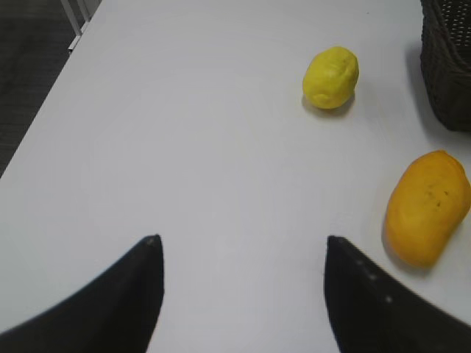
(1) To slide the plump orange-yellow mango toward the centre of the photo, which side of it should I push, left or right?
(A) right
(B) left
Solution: A
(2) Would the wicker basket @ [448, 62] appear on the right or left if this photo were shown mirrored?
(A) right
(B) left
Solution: B
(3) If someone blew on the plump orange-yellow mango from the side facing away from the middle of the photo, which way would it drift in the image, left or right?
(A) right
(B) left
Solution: B
